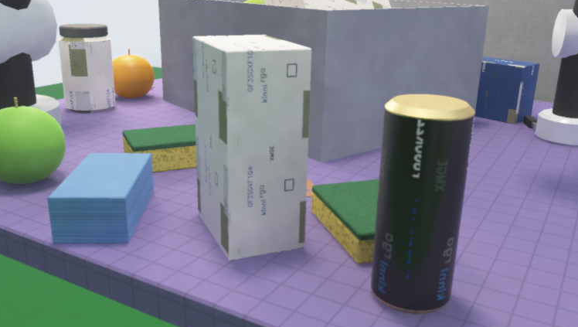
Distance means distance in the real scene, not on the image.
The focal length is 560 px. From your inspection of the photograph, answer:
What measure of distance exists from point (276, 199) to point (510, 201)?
0.259 metres

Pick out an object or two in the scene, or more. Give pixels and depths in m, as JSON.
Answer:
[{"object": "can", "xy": [420, 200], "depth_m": 0.332}, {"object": "jar", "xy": [86, 67], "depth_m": 0.821}, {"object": "box", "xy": [252, 141], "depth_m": 0.399}]

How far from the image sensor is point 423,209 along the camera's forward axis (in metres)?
0.334

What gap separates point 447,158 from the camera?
32.4 cm

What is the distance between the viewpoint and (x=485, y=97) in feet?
2.832

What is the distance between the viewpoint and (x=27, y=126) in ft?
1.738

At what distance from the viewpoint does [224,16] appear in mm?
752

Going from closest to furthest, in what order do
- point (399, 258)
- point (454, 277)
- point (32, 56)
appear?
point (399, 258) → point (454, 277) → point (32, 56)

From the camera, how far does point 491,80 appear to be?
85.1 cm

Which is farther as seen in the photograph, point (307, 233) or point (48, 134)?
point (48, 134)

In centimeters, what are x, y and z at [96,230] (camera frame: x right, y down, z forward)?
(-15.2, 5.3, 44.0)

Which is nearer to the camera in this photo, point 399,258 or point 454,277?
point 399,258

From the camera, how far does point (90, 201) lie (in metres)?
0.432

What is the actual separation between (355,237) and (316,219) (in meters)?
0.079

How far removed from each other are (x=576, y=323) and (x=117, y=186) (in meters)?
0.345

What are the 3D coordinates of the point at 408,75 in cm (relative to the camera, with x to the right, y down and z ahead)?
(15.0, -11.1, 70.6)

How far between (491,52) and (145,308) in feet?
2.961

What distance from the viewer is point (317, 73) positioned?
62.6 centimetres
